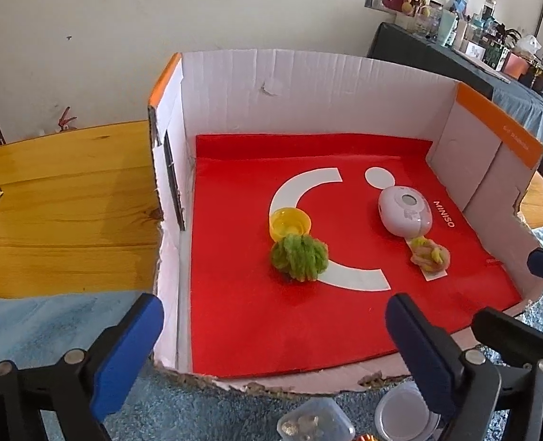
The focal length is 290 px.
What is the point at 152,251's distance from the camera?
8.18 inches

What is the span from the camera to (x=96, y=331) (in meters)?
0.154

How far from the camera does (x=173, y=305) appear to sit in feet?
0.524

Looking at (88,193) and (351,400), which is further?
(88,193)

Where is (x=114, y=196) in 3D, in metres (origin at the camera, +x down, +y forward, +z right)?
(-0.022, 0.243, -0.146)

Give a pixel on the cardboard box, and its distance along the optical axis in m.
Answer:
[321, 85], 0.239 m

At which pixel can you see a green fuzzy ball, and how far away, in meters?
(298, 257), 0.177 meters

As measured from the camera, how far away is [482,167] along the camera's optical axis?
225mm

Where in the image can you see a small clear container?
(314, 432)

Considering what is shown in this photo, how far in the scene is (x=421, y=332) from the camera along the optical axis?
8.2 centimetres

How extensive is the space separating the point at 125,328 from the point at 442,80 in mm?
322

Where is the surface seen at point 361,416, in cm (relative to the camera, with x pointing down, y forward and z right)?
(11.4, 13.6, 5.1)

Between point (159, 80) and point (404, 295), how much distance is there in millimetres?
165

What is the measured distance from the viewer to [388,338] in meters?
0.164

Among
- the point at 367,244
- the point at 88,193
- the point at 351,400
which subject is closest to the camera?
the point at 351,400

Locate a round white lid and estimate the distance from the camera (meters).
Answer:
[404,413], 0.132 meters

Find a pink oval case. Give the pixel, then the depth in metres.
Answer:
(405, 212), 0.215 metres

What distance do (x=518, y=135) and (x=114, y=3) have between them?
4.060 ft

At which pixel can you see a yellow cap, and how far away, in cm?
[290, 222], 21.8 cm

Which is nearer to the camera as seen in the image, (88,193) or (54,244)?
(54,244)

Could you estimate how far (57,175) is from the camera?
25.7 centimetres

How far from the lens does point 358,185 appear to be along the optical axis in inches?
10.57

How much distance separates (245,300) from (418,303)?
4.76 inches
